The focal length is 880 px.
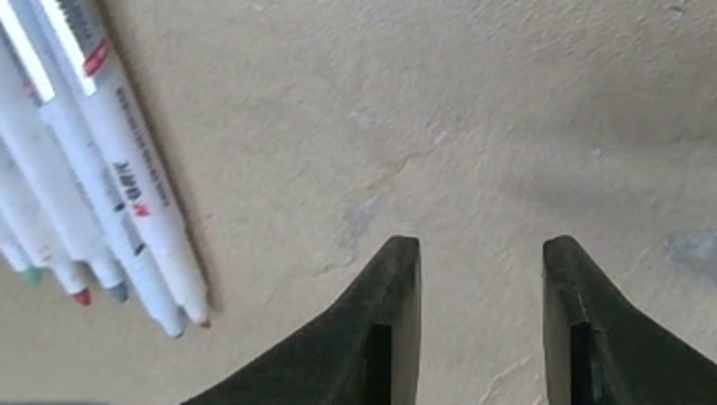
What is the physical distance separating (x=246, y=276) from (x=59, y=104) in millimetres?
59

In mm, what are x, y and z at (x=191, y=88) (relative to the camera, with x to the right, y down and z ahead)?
(-33, -23, 181)

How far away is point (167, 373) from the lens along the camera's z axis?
258 millimetres

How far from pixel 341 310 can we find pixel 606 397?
40mm

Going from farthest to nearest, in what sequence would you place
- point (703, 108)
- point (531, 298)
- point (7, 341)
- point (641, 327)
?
point (7, 341) > point (531, 298) > point (703, 108) > point (641, 327)

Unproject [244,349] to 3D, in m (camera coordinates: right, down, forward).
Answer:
(-0.029, 0.038, 0.237)

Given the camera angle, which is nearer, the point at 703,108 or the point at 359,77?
the point at 703,108

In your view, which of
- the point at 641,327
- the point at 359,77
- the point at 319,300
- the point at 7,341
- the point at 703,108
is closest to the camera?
the point at 641,327

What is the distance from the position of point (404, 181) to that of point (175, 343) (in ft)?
0.33

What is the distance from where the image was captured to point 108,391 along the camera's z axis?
10.89 inches

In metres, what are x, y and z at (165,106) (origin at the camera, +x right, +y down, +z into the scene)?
(-0.039, -0.020, 0.188)

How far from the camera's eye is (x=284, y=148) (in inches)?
7.22

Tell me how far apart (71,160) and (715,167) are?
0.430 ft

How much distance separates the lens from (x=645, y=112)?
0.481 feet

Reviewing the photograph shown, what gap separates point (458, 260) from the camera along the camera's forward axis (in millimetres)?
187

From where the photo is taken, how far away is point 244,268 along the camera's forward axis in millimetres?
214

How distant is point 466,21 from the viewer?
0.15 m

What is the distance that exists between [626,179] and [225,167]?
8.5 cm

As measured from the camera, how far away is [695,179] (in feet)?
0.50

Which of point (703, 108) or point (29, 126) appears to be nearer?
point (703, 108)

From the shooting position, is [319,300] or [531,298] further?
[319,300]

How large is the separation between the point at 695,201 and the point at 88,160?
0.12m

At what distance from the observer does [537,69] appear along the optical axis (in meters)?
0.15
